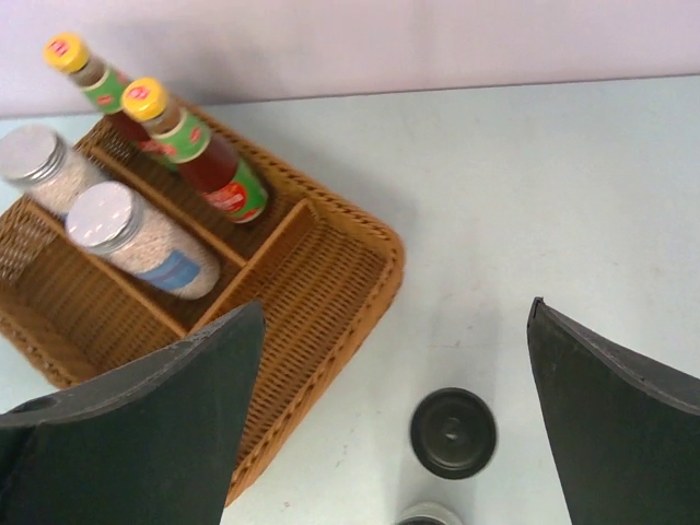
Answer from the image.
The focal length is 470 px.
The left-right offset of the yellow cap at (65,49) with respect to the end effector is eleven inches left.
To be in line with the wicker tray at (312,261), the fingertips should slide four inches left.
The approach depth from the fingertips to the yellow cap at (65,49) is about twelve inches.
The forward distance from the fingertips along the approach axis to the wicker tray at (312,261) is nine inches.
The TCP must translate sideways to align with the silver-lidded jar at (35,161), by twelve inches left.
